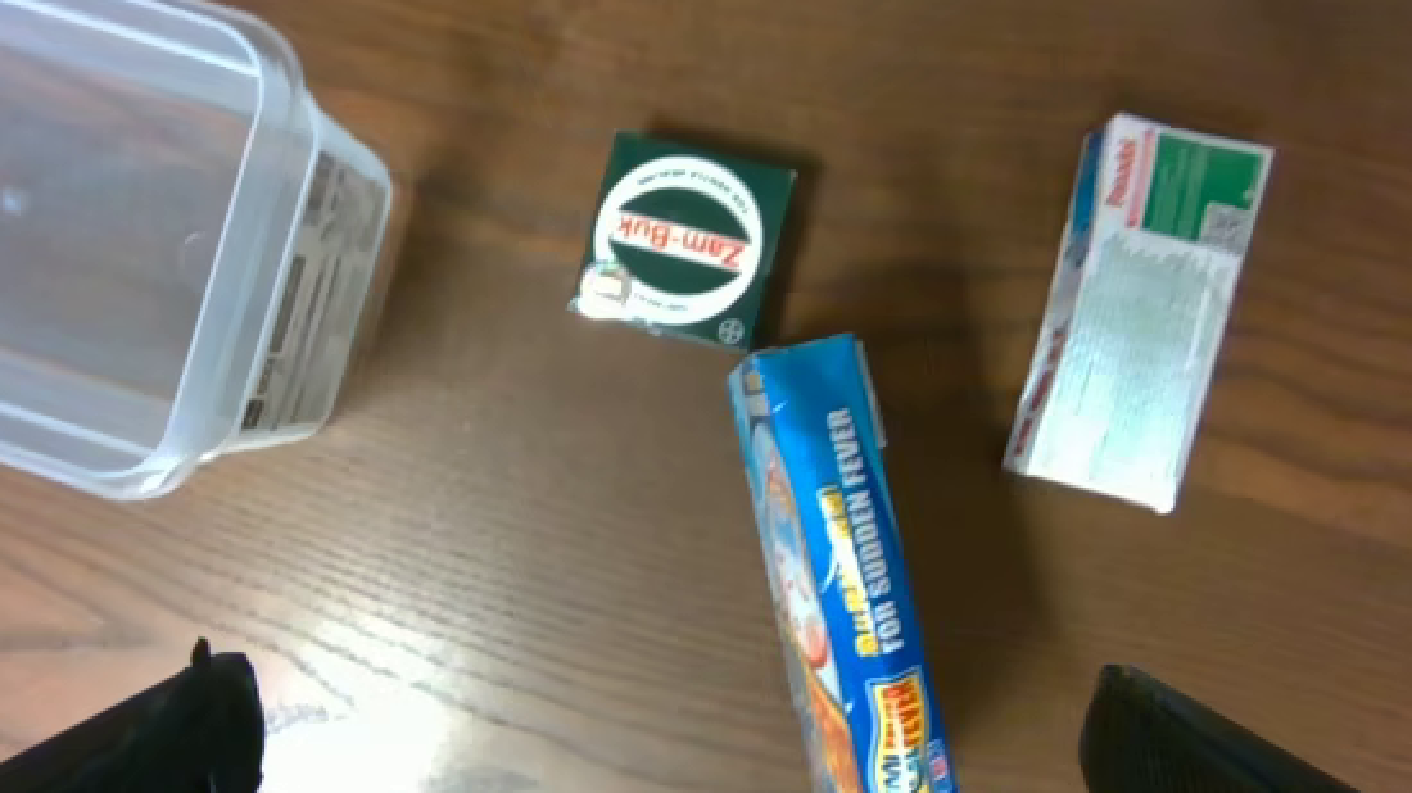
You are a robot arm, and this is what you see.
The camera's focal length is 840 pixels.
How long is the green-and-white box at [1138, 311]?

118 mm.

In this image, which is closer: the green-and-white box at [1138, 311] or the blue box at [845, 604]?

The blue box.

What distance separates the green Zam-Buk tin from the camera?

278 mm.

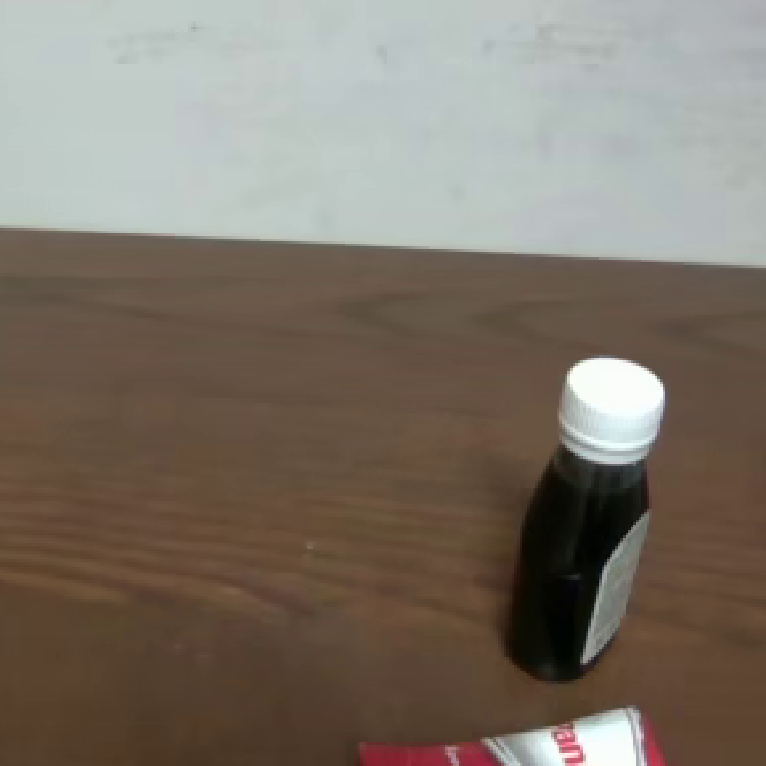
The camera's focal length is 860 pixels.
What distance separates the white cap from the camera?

253 mm.

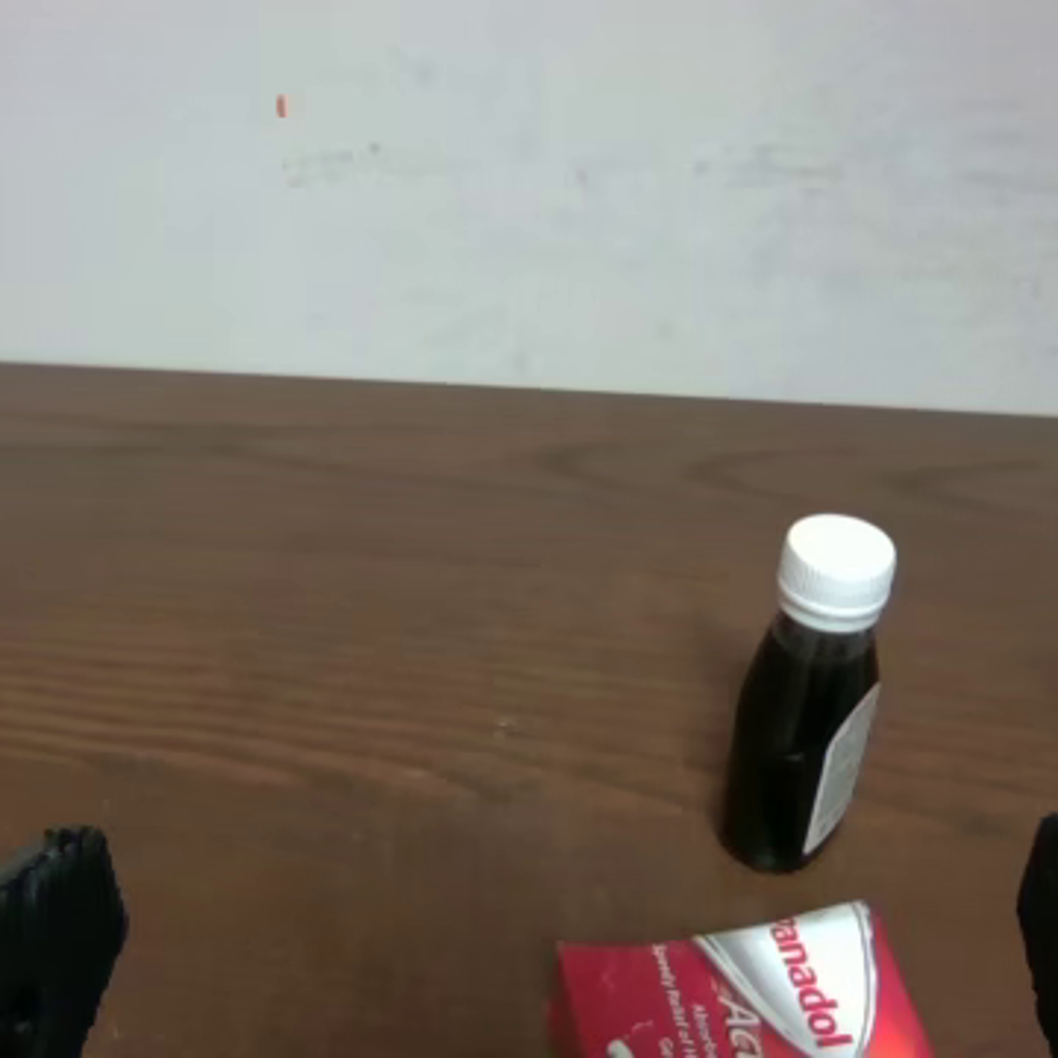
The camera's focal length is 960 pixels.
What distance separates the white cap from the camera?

253 mm.

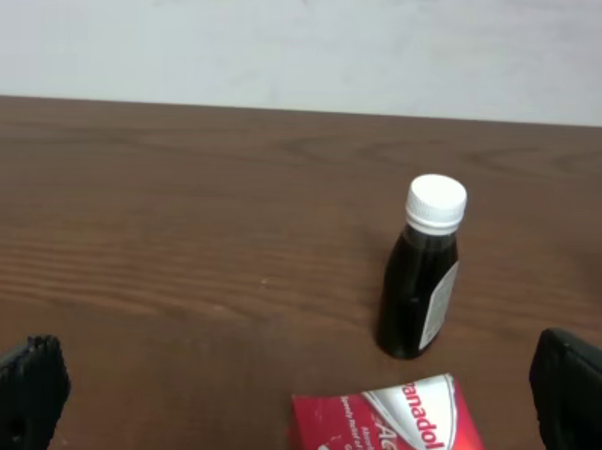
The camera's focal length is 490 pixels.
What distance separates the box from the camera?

228 mm.

